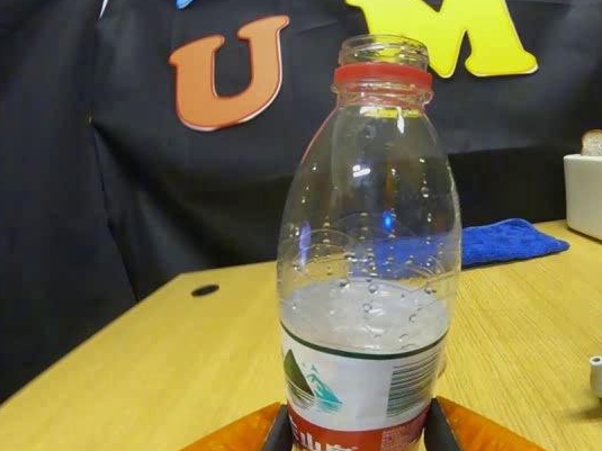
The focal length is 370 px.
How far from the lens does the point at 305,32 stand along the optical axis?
650mm

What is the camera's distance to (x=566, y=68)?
0.52 meters

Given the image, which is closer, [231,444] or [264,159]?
[231,444]

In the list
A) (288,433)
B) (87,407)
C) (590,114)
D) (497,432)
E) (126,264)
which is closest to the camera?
(497,432)

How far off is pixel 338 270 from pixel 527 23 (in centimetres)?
78.7

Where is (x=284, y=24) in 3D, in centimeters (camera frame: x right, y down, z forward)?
(-5.7, -49.2, 66.3)

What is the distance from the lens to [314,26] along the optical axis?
64.3 cm

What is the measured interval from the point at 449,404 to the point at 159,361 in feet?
1.22

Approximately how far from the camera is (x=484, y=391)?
221 millimetres

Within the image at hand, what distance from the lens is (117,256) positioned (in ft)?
2.68

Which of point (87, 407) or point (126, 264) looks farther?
point (126, 264)

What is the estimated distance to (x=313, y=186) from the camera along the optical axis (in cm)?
10.1

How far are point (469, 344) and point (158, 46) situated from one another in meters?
0.95

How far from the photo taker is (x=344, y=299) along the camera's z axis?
9.5 centimetres

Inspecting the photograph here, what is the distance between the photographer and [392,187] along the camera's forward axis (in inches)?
3.66

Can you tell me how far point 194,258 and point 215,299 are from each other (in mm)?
273

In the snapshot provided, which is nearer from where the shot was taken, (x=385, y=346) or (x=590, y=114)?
(x=385, y=346)

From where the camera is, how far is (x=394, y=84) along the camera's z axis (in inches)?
3.78

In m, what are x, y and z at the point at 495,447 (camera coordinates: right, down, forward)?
(0.060, 0.081, 0.082)

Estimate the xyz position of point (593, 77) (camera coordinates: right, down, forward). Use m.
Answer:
(0.585, -0.388, 0.510)

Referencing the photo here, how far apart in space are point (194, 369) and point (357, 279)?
33.5 cm

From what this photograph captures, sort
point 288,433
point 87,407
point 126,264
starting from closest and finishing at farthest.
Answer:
point 288,433, point 87,407, point 126,264

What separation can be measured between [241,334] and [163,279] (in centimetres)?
50.3
